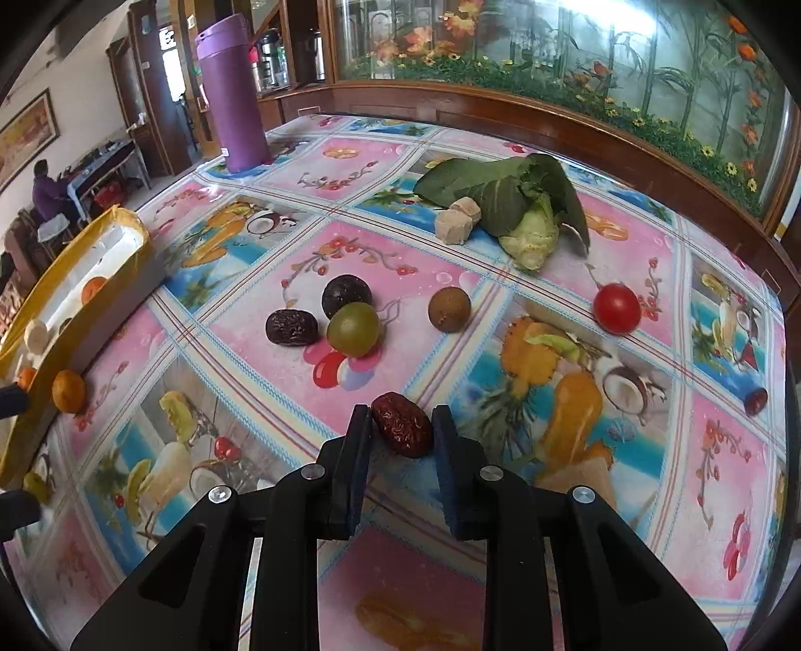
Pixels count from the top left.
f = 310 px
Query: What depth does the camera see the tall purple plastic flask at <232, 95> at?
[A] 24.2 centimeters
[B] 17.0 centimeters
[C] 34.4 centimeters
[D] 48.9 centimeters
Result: A
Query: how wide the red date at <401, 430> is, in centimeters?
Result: 2.0 centimeters
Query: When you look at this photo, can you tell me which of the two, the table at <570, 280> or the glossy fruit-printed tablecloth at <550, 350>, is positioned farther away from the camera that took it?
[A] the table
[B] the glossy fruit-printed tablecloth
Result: A
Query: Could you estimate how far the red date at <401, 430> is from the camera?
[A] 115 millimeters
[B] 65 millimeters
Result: A
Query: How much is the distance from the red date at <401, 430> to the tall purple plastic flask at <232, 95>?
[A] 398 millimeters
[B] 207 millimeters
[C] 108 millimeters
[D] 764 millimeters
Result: A
